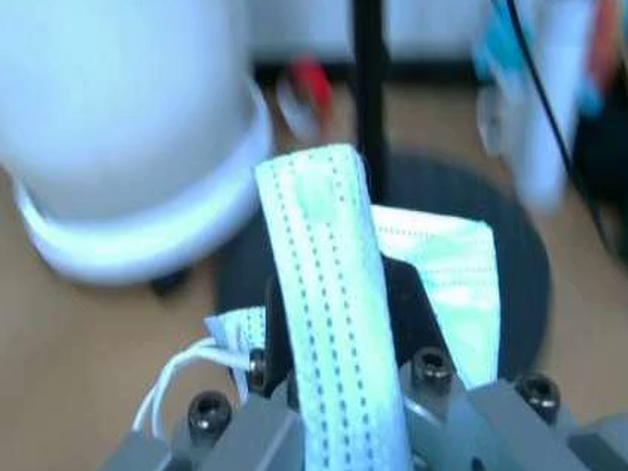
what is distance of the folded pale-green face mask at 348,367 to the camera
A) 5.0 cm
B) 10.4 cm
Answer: B) 10.4 cm
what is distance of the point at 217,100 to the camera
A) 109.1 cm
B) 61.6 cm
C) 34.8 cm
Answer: B) 61.6 cm
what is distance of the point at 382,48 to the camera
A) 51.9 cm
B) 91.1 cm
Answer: A) 51.9 cm
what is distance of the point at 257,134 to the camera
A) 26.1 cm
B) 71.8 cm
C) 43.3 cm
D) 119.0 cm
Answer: B) 71.8 cm
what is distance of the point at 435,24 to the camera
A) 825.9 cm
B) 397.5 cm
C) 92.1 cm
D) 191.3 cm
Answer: C) 92.1 cm
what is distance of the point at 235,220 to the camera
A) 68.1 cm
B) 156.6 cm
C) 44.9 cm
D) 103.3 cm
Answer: A) 68.1 cm
